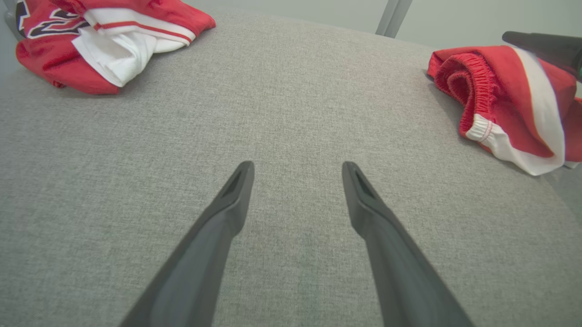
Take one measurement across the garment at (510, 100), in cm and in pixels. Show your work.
True span: about 10.3 cm
Endpoints: (486, 150), (533, 55)
Apparent span = sqrt((533 - 486)^2 + (150 - 55)^2) = 106 px
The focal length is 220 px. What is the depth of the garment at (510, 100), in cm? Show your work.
Depth = focal length * true span / apparent span = 220 * 10.3 / 106 = 21.4 cm
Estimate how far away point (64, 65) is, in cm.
16.5
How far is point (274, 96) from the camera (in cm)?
21.4
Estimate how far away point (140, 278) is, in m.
0.117
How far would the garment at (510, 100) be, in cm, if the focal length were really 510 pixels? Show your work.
Depth = focal length * true span / apparent span = 510 * 10.3 / 106 = 49.6 cm
